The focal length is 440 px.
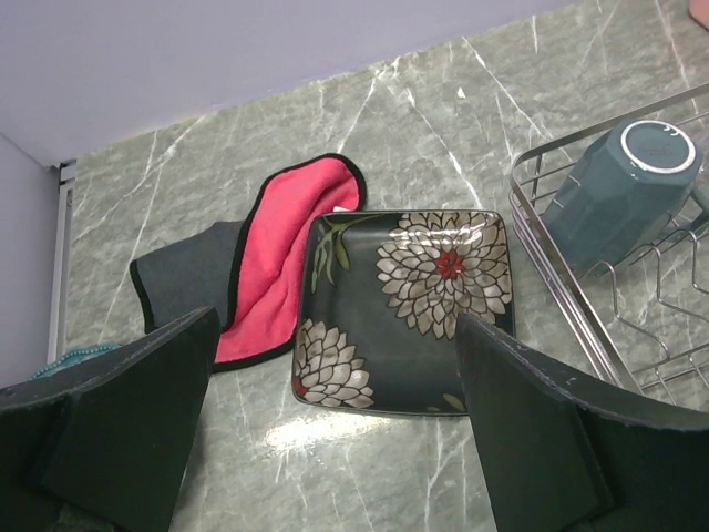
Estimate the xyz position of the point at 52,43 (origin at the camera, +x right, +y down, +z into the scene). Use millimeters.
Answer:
(-321, -240, 458)

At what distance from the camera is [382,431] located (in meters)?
0.382

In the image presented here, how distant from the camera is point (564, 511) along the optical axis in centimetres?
7.4

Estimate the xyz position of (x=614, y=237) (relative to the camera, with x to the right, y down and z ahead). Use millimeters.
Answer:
(196, -23, 322)

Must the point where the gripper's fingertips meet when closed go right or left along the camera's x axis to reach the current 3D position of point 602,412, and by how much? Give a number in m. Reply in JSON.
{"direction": "right", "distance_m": 0.043}

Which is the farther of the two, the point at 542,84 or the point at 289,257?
the point at 542,84

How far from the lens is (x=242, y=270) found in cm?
44.2

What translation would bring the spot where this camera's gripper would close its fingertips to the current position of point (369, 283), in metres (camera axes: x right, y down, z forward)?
(0.022, -0.004, 0.279)

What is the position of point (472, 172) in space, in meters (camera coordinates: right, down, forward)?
(0.130, -0.105, 0.470)

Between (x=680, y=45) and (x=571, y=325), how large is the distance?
37.4cm

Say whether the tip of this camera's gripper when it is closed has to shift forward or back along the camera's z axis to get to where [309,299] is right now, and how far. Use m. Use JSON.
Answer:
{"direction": "forward", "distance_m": 0.267}

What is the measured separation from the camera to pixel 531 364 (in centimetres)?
9.6

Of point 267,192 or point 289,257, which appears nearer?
point 289,257

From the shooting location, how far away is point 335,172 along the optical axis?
0.466 metres

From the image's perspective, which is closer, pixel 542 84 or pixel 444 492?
pixel 444 492

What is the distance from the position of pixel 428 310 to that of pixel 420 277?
0.113 ft

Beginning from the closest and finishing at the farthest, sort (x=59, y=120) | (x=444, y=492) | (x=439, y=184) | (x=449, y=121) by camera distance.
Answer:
(x=444, y=492) → (x=439, y=184) → (x=449, y=121) → (x=59, y=120)

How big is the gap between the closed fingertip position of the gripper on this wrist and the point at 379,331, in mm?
265

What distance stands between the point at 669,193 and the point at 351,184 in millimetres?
291

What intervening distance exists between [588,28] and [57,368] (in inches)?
27.64

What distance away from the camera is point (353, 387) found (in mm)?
384

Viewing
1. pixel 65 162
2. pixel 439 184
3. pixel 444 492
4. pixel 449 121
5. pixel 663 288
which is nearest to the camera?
pixel 444 492

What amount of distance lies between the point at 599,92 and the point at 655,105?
163 mm

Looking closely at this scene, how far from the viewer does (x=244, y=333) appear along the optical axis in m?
0.432

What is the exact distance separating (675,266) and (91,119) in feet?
2.220

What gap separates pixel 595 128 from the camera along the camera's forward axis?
1.133 feet

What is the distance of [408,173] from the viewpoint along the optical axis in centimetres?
48.3
